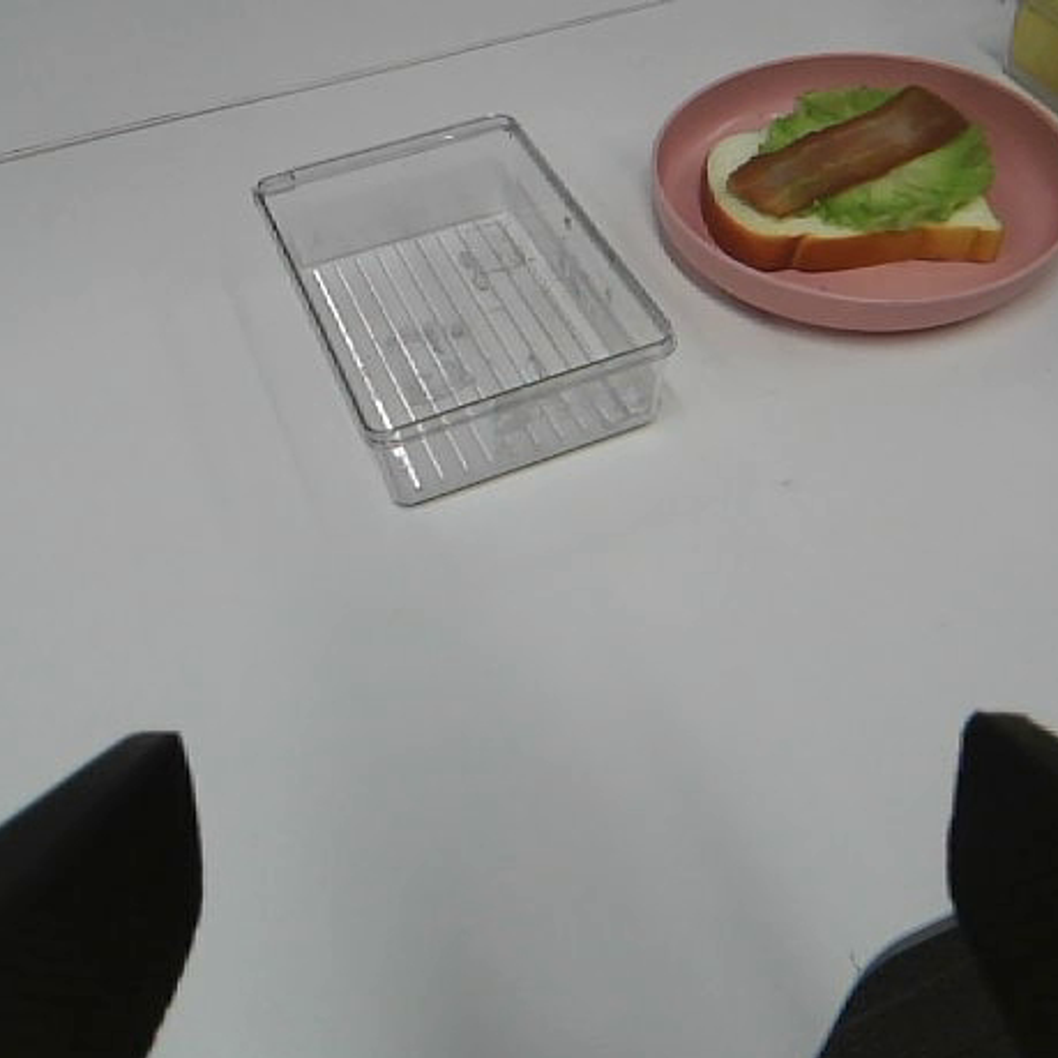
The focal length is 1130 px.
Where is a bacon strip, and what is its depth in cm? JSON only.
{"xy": [911, 125], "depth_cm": 57.4}
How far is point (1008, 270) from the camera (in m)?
0.542
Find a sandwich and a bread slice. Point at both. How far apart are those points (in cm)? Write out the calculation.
Sandwich: at (872, 174), depth: about 55.7 cm
Bread slice: at (810, 243), depth: about 54.2 cm
Difference in the image plane: about 5.0 cm
Depth difference = 55.7 - 54.2 = 1.5 cm
Distance = sqrt(difference in the image plane^2 + depth difference^2) = sqrt(5.0^2 + 1.5^2) = 5.2 cm
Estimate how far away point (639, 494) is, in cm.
47.0
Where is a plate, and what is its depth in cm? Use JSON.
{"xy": [1036, 194], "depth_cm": 56.6}
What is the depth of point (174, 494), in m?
0.477
